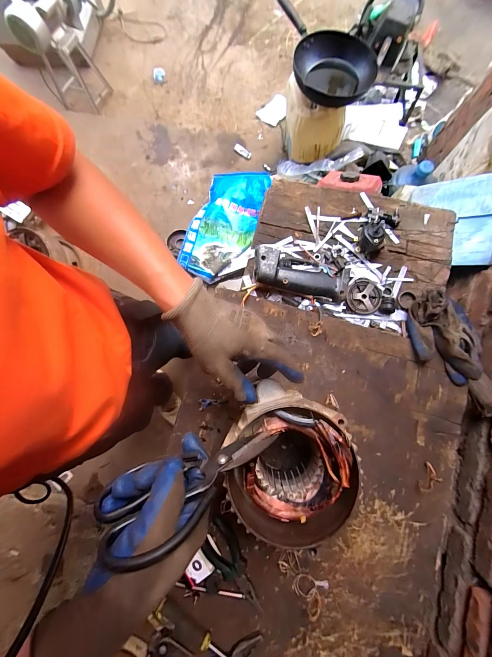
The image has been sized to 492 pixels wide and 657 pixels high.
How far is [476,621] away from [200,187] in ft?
5.832

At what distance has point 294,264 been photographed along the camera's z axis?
52.0cm

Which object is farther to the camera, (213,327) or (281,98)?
(281,98)

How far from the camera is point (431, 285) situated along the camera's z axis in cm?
51.7

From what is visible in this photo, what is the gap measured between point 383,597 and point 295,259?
576 millimetres

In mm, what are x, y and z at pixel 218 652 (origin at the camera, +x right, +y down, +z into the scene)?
(-41, 478, 425)

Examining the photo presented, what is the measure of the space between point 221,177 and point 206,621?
1.523 m

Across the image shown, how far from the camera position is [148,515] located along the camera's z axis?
0.734 ft

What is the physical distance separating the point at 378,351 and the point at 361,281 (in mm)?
133

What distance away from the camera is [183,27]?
5.990 ft

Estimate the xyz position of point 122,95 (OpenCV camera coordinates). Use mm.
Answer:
(-802, -1509, 1785)

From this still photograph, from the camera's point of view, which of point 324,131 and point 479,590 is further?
point 324,131

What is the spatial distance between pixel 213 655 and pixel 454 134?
1698 millimetres

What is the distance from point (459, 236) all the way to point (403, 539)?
788 mm

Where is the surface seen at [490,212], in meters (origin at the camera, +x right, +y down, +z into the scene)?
(0.665, -0.317, 0.746)

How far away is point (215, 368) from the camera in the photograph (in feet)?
1.000

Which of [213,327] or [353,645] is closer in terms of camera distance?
[213,327]

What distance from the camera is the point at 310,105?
3.549ft

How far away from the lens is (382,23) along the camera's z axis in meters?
1.074

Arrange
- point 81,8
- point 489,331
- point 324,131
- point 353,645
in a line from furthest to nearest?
point 81,8
point 324,131
point 489,331
point 353,645

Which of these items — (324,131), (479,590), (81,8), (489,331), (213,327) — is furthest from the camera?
(81,8)

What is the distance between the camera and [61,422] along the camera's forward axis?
26.4cm

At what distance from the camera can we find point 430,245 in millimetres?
533
